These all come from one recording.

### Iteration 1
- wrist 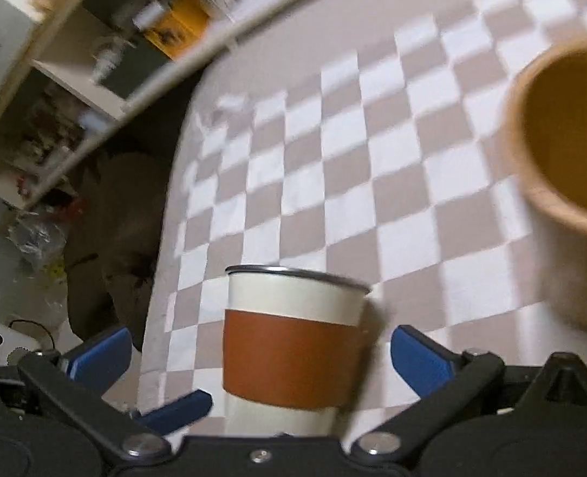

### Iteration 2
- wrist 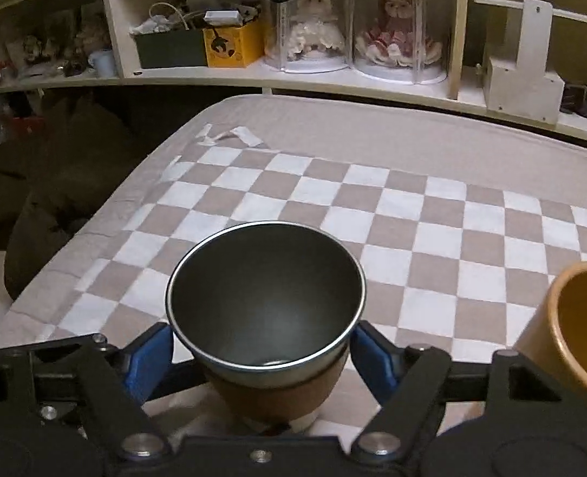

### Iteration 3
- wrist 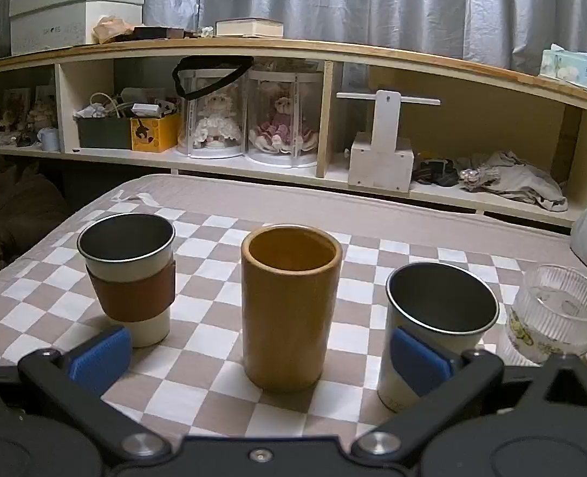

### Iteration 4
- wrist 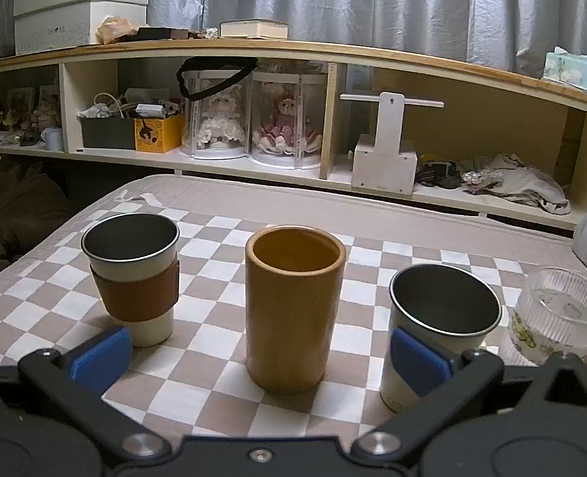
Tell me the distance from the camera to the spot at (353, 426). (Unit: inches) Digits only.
11.3

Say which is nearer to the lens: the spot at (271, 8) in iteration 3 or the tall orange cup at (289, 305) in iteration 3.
tall orange cup at (289, 305) in iteration 3

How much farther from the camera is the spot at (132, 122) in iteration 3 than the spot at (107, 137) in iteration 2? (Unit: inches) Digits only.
7.9

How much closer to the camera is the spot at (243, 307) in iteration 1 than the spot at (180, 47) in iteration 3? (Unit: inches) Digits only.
23.0

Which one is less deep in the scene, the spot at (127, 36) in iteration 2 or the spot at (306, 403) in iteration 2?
spot at (306, 403) in iteration 2

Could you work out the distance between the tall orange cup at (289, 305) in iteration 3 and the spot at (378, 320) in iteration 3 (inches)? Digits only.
6.5

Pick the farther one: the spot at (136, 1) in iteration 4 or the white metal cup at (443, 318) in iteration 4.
spot at (136, 1) in iteration 4

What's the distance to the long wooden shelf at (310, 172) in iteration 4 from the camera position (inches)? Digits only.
34.8

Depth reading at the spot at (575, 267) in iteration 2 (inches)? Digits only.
5.7

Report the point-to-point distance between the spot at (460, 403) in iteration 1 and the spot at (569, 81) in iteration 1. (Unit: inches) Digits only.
4.3

